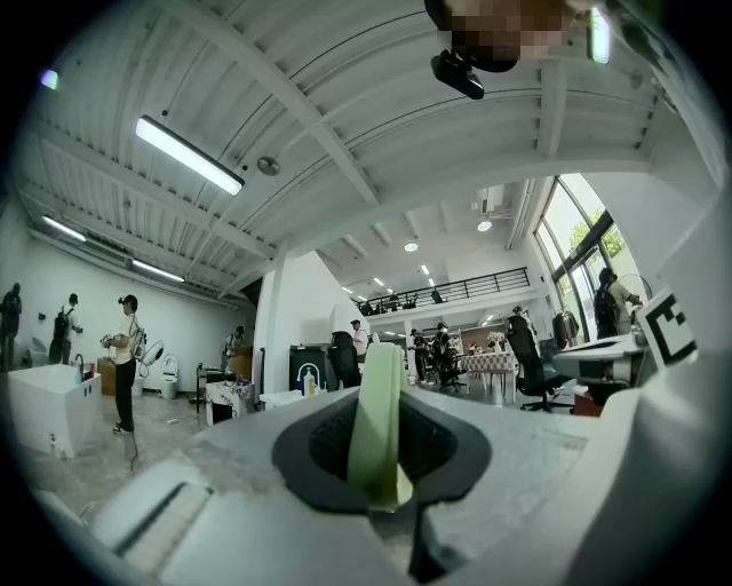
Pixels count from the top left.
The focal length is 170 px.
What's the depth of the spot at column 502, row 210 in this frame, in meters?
4.557 m
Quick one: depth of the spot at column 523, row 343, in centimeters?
143.3 cm
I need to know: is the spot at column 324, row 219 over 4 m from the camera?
no
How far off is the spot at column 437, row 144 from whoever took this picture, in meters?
1.168 m
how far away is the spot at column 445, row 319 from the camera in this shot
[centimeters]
705.4 cm
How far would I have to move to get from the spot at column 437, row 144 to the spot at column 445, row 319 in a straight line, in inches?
269.5 in
